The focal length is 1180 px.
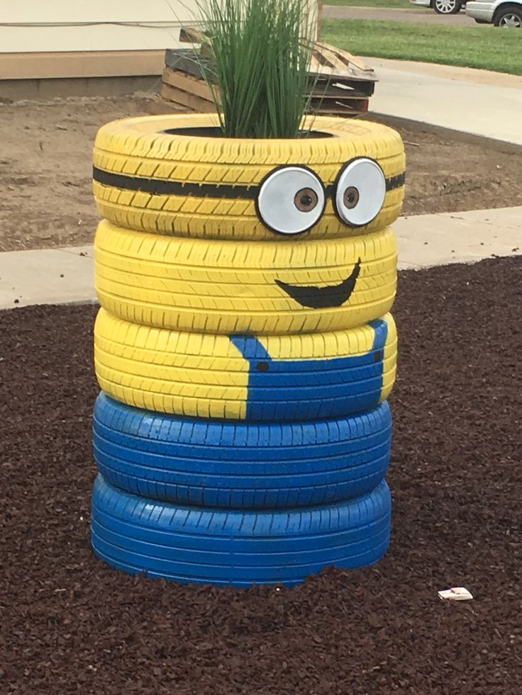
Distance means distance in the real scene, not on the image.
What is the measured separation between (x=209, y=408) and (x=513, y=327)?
11.5 feet

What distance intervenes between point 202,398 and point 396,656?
84cm

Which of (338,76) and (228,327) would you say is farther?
(338,76)

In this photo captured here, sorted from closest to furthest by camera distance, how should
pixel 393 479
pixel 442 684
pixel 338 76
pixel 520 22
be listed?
pixel 442 684, pixel 393 479, pixel 338 76, pixel 520 22

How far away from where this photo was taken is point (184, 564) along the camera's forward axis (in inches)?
131

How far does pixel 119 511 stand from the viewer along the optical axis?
3.38 m

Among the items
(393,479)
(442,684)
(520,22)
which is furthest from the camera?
(520,22)

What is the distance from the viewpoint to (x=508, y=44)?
25.2 m

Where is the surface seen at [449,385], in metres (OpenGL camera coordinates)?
(0.86, -0.17, -5.41)

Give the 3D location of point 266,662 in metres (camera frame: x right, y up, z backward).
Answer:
(0.01, -0.80, -2.99)

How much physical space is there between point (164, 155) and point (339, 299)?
60 centimetres

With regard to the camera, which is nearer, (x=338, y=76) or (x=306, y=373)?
(x=306, y=373)

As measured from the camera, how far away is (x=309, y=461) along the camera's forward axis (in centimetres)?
323

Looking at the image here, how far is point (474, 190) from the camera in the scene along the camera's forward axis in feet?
34.3

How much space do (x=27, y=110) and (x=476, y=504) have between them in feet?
32.3

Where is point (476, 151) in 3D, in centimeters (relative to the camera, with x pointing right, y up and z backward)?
(221, 201, -1215)

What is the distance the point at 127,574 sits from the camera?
3.43 meters

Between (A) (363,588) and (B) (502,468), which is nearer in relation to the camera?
(A) (363,588)

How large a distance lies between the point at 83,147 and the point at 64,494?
7664 millimetres

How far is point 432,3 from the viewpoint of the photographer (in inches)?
1603

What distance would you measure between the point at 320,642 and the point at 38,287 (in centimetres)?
409

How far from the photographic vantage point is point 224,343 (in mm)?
3148

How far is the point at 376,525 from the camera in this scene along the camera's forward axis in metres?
3.49
